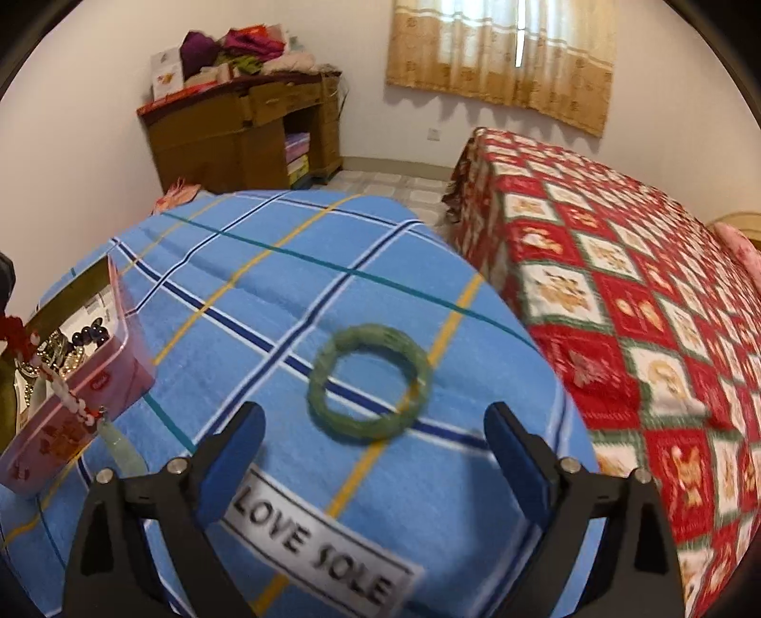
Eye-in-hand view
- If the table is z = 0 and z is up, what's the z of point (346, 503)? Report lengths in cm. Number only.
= 0.0
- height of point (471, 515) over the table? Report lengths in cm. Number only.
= 1.6
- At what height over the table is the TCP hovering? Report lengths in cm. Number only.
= 1.5
